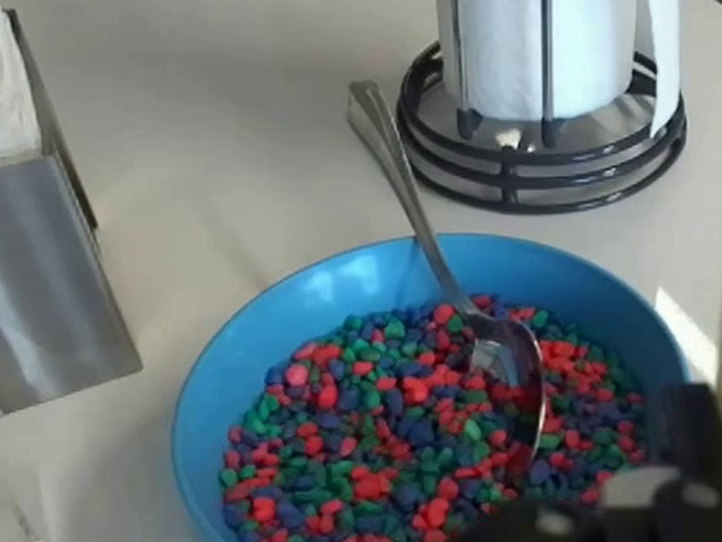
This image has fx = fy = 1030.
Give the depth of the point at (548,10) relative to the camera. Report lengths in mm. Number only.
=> 468
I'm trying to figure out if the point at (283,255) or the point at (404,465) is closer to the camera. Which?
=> point at (404,465)
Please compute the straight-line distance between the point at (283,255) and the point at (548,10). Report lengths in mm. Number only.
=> 177
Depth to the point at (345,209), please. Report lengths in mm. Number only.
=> 557
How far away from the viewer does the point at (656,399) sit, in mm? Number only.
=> 359
